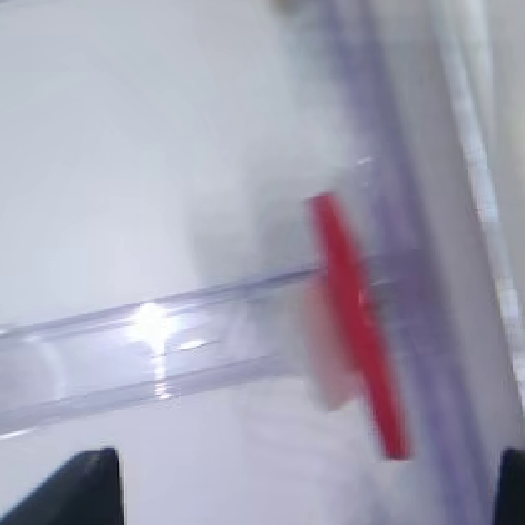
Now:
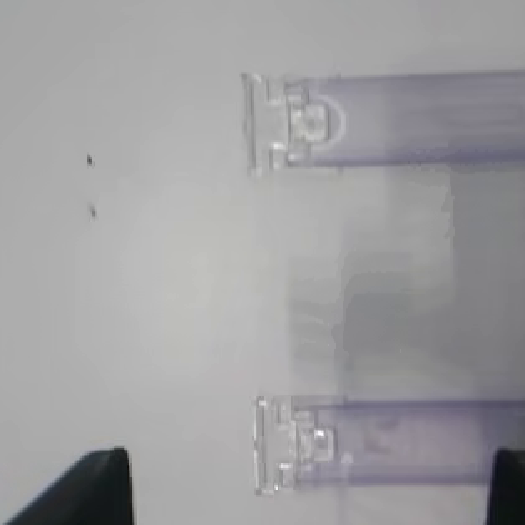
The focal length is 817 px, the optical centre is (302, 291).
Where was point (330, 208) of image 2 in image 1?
[42, 469]
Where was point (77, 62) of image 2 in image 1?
out of view
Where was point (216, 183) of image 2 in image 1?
out of view
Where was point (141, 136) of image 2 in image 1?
out of view
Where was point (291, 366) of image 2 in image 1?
out of view
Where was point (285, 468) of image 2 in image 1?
out of view
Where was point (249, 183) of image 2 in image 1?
out of view
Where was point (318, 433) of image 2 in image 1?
out of view
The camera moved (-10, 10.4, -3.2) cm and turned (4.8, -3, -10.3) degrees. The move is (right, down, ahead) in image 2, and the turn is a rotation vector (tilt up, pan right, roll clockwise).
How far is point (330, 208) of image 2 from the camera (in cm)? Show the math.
Same point in image 1: (42, 469)
Lens distortion: small
With the camera's turn undone = (42, 469) rotated by (-4.8, 3, 10.3) degrees = (50, 492)
Disparity in y = 492 − 208 = 284 px
Pixels from centre = 492 − 291 = 201 px
Depth = (focal length × move down − pixels from centre × move ahead) ÷ disparity = (817 × 10.4 − 201 × (-3.2)) ÷ 284 = (8496.8 − (-643.2)) ÷ 284 = 9140 ÷ 284 = 32.2 cm
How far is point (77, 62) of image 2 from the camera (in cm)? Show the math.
Same point in image 1: out of view, so can't triangulate
Estimated depth ≈ 32.4 cm
